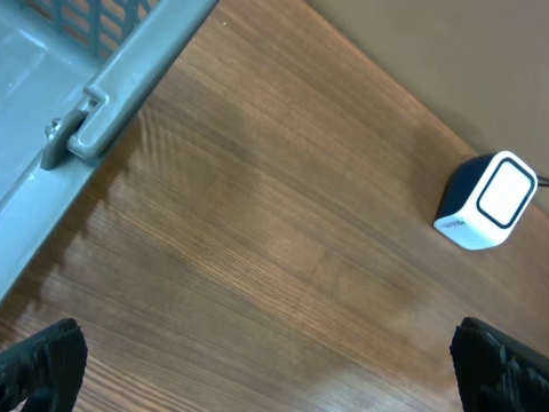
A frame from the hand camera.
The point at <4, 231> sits 0.114 metres from the camera.
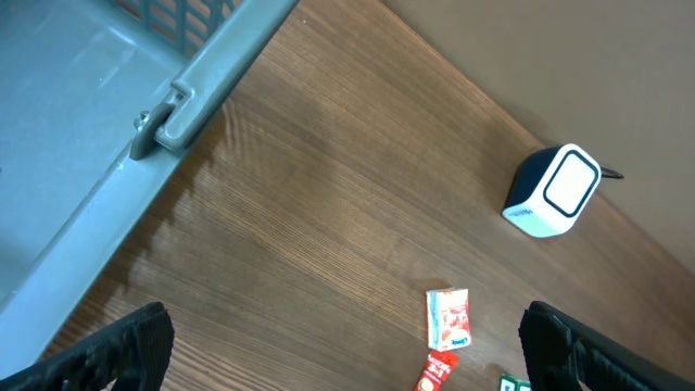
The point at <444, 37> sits 0.512 metres from the camera.
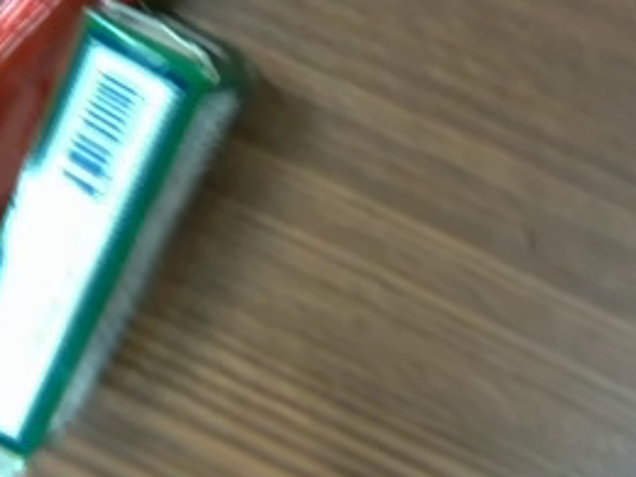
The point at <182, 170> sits 0.151 metres from the camera.
